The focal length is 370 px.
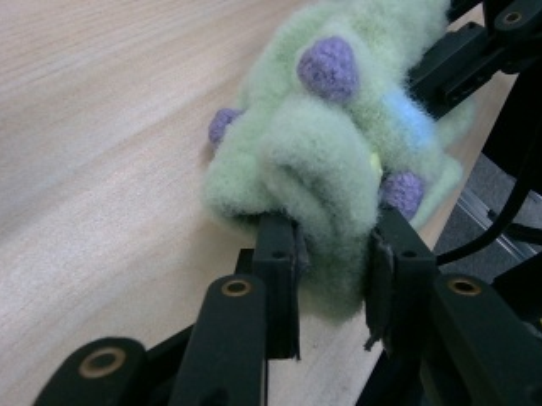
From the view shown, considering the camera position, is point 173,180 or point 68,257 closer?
point 68,257

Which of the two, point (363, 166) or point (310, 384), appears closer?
point (363, 166)

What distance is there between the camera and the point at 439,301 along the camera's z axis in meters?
0.065

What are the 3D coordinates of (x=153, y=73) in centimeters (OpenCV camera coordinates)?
(-4.3, -4.7, 13.8)

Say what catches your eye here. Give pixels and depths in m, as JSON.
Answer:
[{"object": "cloth", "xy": [320, 159], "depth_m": 0.079}]

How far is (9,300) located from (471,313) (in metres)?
0.103

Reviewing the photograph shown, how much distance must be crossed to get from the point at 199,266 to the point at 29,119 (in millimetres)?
66

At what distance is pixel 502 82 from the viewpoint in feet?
0.787

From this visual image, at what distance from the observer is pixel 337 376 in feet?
0.376

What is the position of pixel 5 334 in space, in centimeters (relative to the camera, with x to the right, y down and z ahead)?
(-6.2, 3.1, 9.0)

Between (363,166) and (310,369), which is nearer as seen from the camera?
(363,166)

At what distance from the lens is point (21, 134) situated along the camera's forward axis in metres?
0.111

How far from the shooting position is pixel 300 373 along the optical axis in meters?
0.111

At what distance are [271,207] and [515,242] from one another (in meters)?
1.451

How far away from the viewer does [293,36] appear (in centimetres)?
10.9

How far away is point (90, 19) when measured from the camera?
137 millimetres

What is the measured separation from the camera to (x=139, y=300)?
0.340 ft
